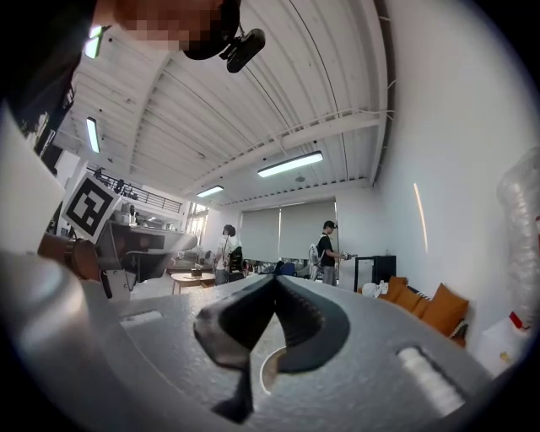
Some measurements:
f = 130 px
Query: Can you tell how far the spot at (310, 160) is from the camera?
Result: That's 198 cm.
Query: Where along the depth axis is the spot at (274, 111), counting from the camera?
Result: That's 155 cm.
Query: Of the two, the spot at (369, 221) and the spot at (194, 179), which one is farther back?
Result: It's the spot at (194, 179).
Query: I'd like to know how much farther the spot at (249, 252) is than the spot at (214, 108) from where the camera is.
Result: The spot at (249, 252) sits 319 cm further back.
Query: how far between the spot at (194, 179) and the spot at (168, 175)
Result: They're about 86 cm apart.
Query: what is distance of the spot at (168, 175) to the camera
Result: It's roughly 315 cm from the lens.
